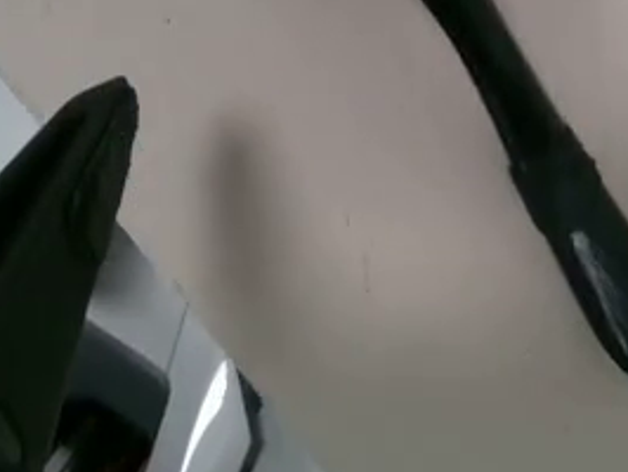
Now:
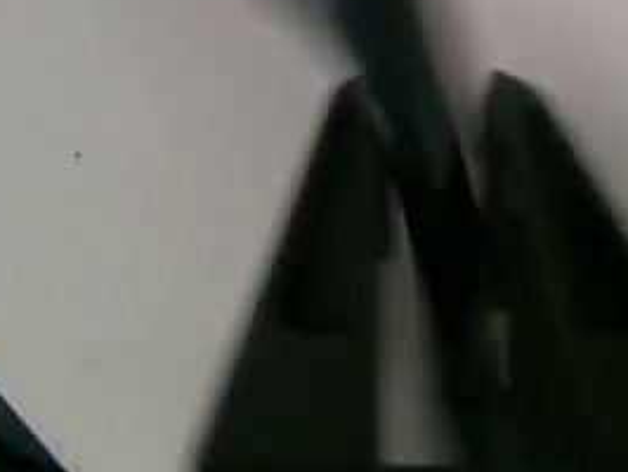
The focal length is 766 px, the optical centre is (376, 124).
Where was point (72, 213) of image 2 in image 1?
[149, 89]
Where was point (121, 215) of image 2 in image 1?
[186, 92]
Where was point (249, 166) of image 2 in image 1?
[281, 61]
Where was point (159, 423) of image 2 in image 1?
[207, 244]
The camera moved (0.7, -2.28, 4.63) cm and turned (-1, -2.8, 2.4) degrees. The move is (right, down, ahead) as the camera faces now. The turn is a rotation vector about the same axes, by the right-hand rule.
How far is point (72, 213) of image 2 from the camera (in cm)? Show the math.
In image 1: (149, 89)
Lens distortion: small
With the camera's turn undone = (149, 89) rotated by (1, 2.8, -2.4) degrees = (187, 85)
Parallax in y = 85 - 213 = -128 px
Pixels from centre = 85 - 124 = -39 px
Depth = (focal length × move down - pixels from centre × move ahead) / parallax = (766 × (-2.28) - (-39) × 4.63) / (-128) = (-1746.48 - (-180.57)) / (-128) = -1565.91 / (-128) = 12.2 cm
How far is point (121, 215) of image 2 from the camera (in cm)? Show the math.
In image 1: (186, 92)
Lens distortion: small
With the camera's turn undone = (186, 92) rotated by (1, 2.8, -2.4) degrees = (224, 86)
Parallax in y = 86 - 215 = -129 px
Pixels from centre = 86 - 124 = -38 px
Depth = (focal length × move down - pixels from centre × move ahead) / parallax = (766 × (-2.28) - (-38) × 4.63) / (-129) = (-1746.48 - (-175.94)) / (-129) = -1570.54 / (-129) = 12.2 cm
